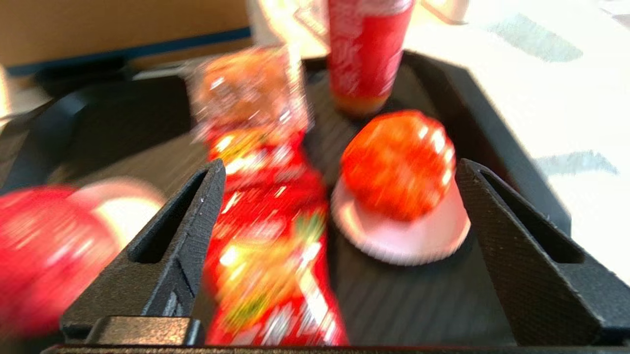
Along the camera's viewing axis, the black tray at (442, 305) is 224 millimetres out.
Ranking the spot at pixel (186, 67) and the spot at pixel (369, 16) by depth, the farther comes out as the spot at pixel (186, 67).
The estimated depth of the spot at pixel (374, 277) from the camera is 235 millimetres.
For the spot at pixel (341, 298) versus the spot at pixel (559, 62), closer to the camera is the spot at pixel (341, 298).
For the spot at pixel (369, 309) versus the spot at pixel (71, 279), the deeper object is the spot at pixel (369, 309).
